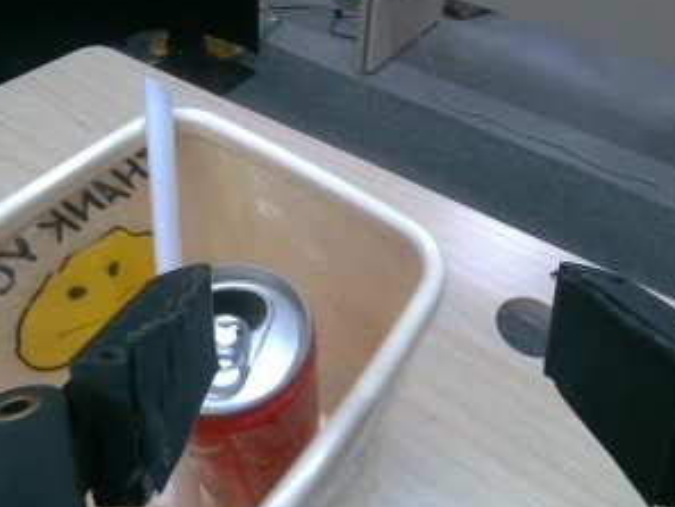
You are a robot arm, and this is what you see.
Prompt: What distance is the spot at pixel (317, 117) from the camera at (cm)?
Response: 157.8

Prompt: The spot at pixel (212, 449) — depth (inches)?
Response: 5.9

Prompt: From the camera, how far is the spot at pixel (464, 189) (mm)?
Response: 1402

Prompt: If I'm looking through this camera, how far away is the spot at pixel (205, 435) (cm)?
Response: 14.4

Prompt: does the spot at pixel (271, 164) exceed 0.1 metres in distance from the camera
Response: yes

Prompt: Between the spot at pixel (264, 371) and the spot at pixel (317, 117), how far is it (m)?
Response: 1.507

